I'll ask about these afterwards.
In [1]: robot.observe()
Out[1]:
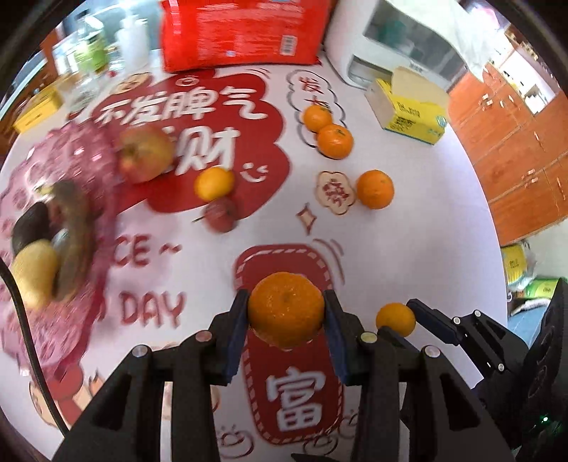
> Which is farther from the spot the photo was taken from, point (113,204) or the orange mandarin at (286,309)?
Point (113,204)
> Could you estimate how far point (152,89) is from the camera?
Roughly 245 millimetres
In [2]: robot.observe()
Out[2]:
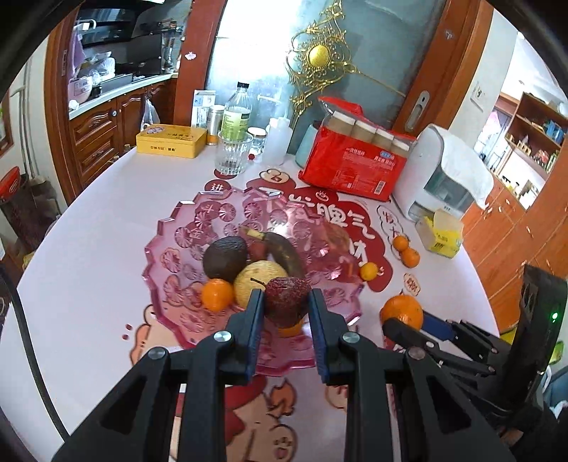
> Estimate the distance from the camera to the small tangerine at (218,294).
Roughly 232 millimetres
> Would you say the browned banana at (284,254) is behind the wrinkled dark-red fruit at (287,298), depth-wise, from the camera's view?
Yes
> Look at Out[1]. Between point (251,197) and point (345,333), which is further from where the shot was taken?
Point (251,197)
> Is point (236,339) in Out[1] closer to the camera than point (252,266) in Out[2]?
Yes
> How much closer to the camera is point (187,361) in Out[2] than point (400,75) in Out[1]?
183 millimetres
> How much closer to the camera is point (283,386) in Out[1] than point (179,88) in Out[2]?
316 millimetres
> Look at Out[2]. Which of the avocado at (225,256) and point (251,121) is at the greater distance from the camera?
Point (251,121)
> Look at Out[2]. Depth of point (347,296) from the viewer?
Roughly 269 millimetres
